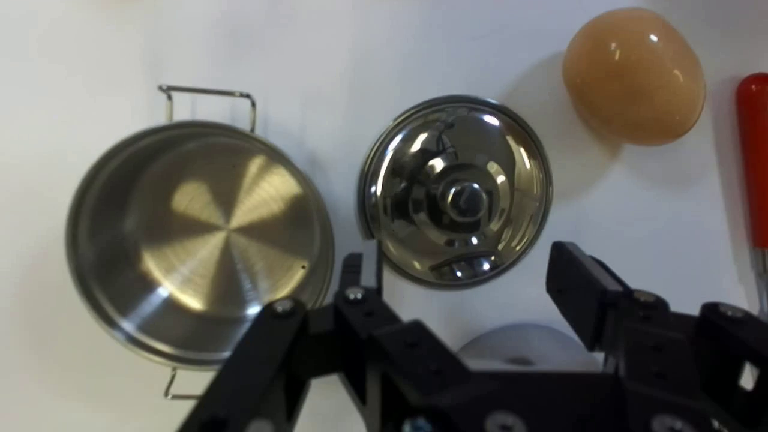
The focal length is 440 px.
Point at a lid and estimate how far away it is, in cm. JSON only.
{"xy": [455, 191], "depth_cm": 17.3}
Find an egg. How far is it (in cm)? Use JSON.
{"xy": [635, 78], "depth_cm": 16.7}
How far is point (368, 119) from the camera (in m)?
0.196
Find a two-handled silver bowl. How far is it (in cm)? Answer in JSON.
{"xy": [209, 227], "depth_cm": 19.3}
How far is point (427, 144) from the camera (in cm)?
17.5
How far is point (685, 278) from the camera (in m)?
0.225
